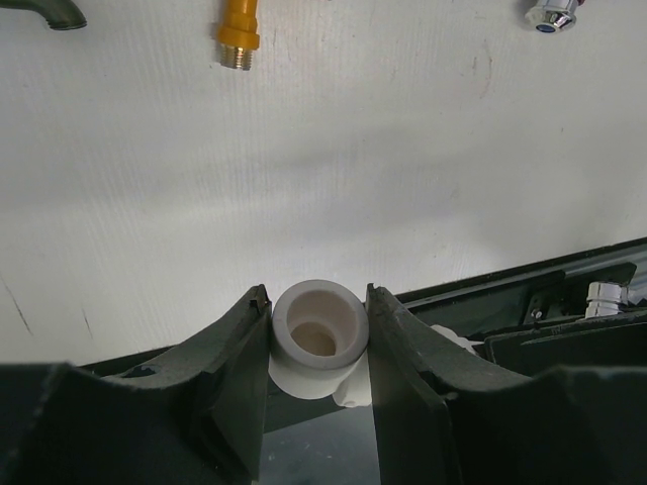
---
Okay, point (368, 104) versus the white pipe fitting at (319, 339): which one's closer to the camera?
the white pipe fitting at (319, 339)
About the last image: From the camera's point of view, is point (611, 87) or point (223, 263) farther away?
point (611, 87)
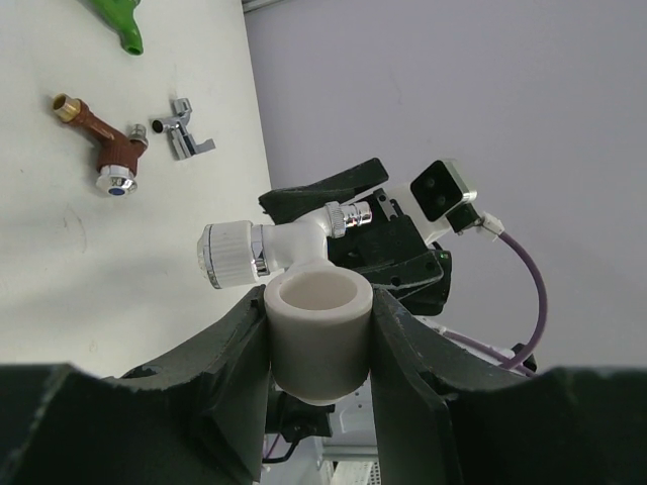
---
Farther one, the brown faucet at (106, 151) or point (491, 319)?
point (491, 319)
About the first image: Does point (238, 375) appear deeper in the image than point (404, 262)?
nope
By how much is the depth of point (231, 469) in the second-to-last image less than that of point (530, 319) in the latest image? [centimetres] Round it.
71 centimetres
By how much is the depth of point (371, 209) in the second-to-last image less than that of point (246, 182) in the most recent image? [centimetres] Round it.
37 centimetres
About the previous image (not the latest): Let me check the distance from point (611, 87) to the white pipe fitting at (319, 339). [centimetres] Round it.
44 centimetres
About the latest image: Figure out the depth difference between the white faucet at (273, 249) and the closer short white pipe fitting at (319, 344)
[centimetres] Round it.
13 centimetres
